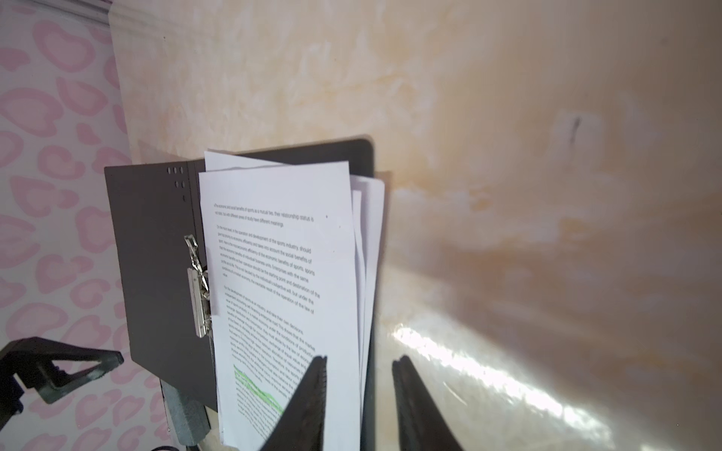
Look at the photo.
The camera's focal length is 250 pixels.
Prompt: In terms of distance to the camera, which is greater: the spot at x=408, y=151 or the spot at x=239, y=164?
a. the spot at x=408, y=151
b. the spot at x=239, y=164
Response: b. the spot at x=239, y=164

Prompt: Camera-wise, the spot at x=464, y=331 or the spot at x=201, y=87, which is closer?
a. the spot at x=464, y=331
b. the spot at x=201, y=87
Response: a. the spot at x=464, y=331

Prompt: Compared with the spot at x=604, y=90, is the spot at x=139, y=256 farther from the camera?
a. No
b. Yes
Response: b. Yes

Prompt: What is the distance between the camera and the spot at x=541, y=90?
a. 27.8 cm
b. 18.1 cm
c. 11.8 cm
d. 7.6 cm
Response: d. 7.6 cm

